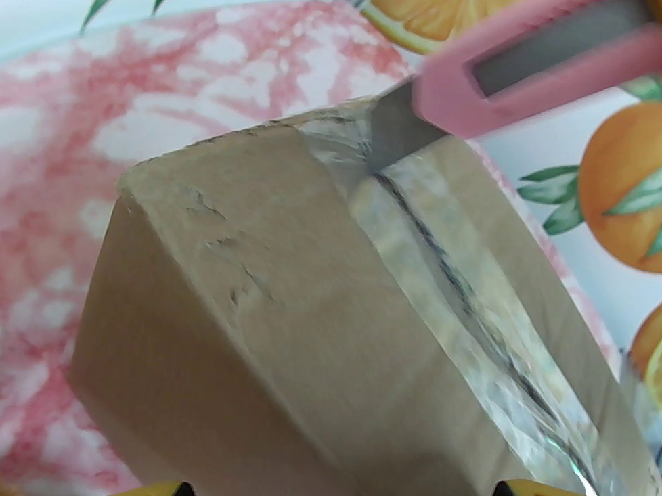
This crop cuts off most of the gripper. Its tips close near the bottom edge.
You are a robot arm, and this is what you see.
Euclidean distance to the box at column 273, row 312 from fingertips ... 1.6 inches
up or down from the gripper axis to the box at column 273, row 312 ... up
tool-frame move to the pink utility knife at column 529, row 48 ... 1.9 inches to the right, 3.5 inches up, 1.4 inches forward
